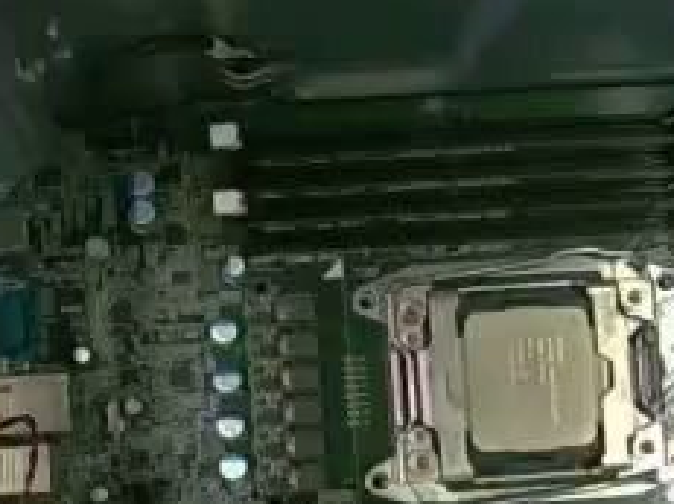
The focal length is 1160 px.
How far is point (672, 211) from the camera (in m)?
0.36
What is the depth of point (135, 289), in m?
0.36
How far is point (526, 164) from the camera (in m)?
0.36
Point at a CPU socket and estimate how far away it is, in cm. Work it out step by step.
Position in the image: (523, 362)
Endpoints: (389, 388), (659, 370)
Span in pixels = √((659 − 389)² + (388 − 370)²) = 271 px
Physical span ≈ 8.4 cm
Depth = focal length × physical span / span in pixels = 1160 × 8.4 / 271 = 36.0 cm
